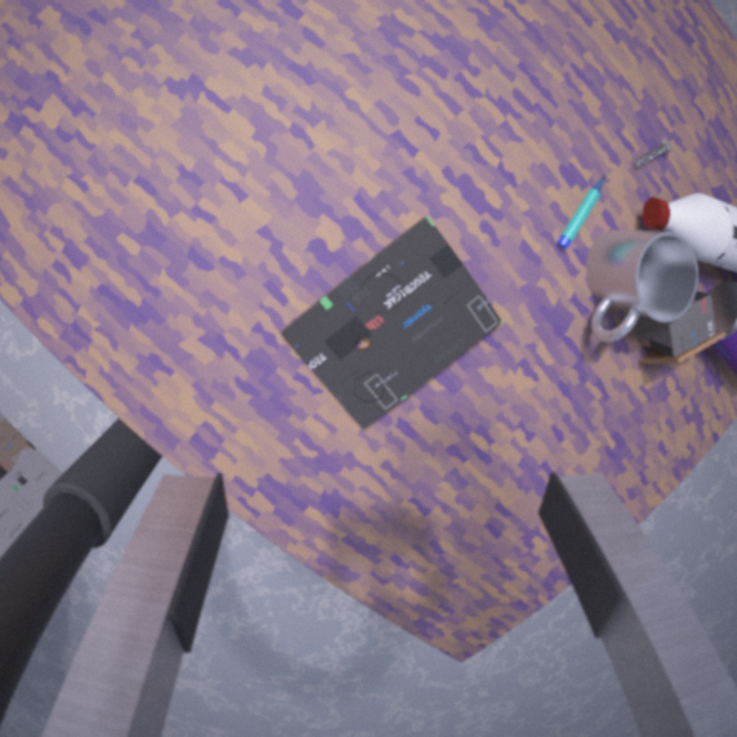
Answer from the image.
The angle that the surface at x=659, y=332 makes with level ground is 90°.
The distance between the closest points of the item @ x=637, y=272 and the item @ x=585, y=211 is 2.4 centimetres.
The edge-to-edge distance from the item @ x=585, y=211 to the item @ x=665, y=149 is 4.2 centimetres.
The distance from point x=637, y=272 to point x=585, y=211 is 8.8 centimetres.
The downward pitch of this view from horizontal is 73°.
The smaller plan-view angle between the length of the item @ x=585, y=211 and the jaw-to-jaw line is 57°.
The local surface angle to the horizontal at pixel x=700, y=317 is 0°.
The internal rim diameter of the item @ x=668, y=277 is 7.1 centimetres.
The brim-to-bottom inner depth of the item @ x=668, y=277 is 8.0 centimetres.
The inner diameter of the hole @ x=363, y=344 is 1.4 centimetres.
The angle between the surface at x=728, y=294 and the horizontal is 90°.
